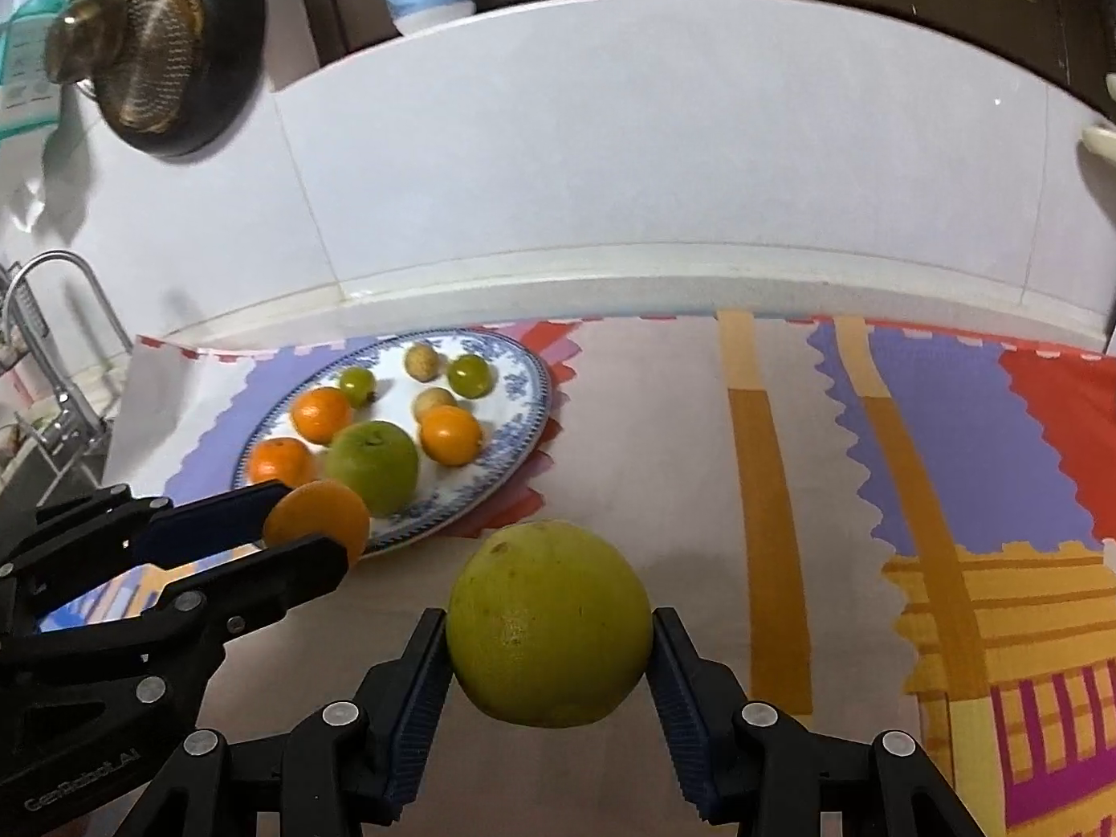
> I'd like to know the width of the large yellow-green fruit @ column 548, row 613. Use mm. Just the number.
43
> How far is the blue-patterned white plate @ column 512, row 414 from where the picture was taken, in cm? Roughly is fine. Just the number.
28
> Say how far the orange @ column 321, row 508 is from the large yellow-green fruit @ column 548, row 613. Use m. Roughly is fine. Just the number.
0.08
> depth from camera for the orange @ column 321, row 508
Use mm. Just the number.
136
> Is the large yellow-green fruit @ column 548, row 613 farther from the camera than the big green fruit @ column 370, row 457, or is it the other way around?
big green fruit
